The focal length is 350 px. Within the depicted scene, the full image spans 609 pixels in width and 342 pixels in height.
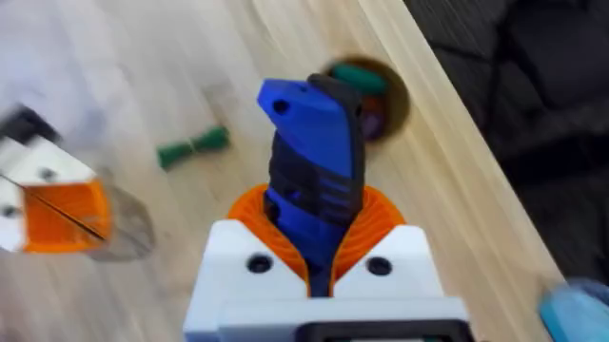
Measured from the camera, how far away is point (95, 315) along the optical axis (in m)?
0.42

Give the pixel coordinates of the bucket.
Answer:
(366,95)

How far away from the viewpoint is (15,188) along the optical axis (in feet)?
0.91

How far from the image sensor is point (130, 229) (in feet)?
1.49

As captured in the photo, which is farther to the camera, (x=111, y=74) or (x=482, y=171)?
(x=482, y=171)

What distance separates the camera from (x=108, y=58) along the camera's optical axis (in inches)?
19.88

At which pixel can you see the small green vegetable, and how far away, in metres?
(193, 147), 0.474 metres

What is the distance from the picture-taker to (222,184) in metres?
0.49

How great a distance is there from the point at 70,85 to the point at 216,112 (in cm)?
19.9

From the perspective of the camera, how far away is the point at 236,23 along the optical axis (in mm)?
565

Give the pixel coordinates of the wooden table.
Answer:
(163, 77)

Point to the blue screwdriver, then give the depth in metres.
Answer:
(312, 176), 0.160 metres

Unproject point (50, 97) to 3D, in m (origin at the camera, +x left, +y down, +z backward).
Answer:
(0.352, -0.094, -0.474)

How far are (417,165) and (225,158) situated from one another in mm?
307

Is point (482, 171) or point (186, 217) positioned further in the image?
point (482, 171)

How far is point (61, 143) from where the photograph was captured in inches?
18.20

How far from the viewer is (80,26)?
508 mm

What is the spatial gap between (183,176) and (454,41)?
1.73 m

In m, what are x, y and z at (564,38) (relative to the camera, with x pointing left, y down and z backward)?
(-0.861, -0.431, -1.168)

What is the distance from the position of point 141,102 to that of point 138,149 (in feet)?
0.23

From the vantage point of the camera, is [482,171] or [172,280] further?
[482,171]
